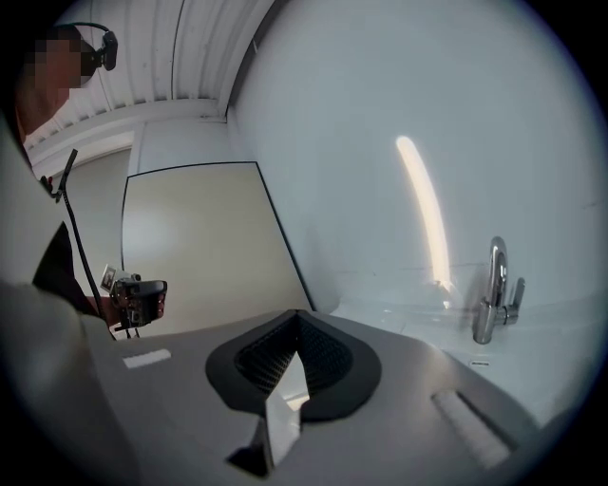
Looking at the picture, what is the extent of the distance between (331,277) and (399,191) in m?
0.47

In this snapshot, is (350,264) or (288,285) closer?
(350,264)

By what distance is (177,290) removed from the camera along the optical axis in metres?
0.52

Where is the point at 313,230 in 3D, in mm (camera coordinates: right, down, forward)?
(56, -50, 689)

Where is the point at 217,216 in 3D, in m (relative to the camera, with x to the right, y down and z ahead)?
(-0.469, -0.132, 0.728)

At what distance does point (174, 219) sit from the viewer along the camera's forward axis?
0.61 m

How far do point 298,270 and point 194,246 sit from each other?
592 millimetres

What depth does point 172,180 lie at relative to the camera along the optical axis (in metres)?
0.65

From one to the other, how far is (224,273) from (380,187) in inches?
29.67

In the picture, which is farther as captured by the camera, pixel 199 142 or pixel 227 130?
pixel 227 130

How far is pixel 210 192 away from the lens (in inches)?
29.61

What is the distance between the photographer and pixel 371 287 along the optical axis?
0.50 metres

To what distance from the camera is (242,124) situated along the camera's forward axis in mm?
1089

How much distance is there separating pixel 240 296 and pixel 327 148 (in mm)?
775

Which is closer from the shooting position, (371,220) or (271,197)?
(371,220)

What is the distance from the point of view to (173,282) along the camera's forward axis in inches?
20.57

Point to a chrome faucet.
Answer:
(493,290)

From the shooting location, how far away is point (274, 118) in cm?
71.9
